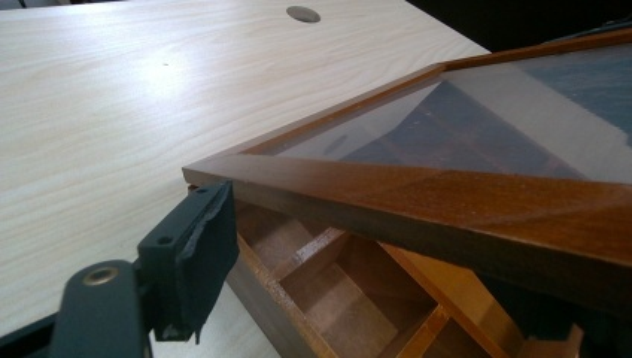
**How far is pixel (444, 179) from me, looking through this camera in centimetres? Round it.**
About 8 cm

**How far is pixel (501, 197) from me, looking through this camera in centimetres? Round it.**
About 7 cm

**How far is pixel (301, 72) from me, looking through this camera in centimetres? Round it.**
About 36 cm

**How far is pixel (119, 173) from me, looking through this camera in centimetres? Round it.**
About 22 cm

**How far is pixel (246, 137) from me, looking through this camera in centimetres? Round it.**
About 27 cm

**How far is pixel (227, 221) from me, looking through this camera in centimetres? Round it.**
About 9 cm

**depth of pixel (388, 200)
Use centimetres. Round it.**
About 8 cm

